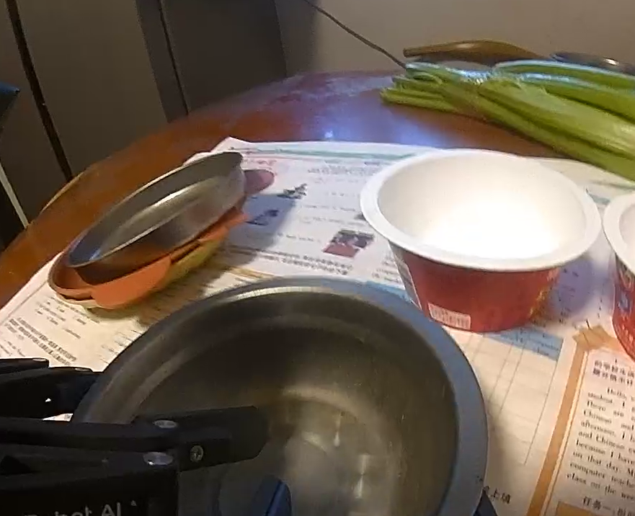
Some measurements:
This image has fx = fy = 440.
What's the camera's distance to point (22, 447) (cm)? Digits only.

7.6

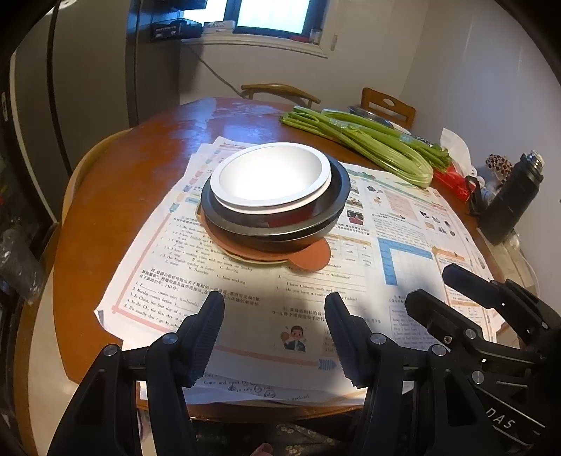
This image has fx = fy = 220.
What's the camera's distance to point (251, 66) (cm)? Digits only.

102.0

